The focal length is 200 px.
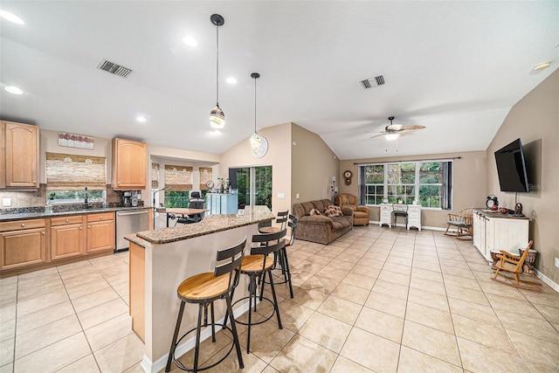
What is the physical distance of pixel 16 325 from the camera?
1.98 m

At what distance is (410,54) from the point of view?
2.41 metres

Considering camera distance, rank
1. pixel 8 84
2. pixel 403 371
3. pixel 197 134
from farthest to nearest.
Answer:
1. pixel 197 134
2. pixel 8 84
3. pixel 403 371

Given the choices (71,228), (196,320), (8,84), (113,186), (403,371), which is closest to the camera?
(403,371)

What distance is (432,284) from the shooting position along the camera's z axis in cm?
290

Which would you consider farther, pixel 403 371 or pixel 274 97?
pixel 274 97

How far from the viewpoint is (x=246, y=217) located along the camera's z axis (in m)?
2.38

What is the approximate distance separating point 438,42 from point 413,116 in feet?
8.43

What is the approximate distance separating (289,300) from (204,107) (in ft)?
12.5

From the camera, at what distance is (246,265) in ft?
6.48

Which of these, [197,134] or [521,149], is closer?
[521,149]

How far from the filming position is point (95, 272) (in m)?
3.17

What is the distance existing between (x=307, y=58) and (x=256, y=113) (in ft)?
6.61

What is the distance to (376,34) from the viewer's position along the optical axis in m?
2.11

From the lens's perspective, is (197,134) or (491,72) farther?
(197,134)

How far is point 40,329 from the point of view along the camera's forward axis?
6.35ft

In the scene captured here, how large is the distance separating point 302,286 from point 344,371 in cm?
128

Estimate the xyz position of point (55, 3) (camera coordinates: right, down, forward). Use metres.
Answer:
(-2.04, -1.67, 1.78)

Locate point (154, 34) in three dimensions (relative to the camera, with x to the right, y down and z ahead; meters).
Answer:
(-1.36, -1.65, 2.13)

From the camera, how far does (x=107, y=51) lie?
2.37 m

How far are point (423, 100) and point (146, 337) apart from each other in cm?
513

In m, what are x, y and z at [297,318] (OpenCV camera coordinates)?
(0.20, 1.44, 2.13)

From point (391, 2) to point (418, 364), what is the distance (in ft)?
10.2
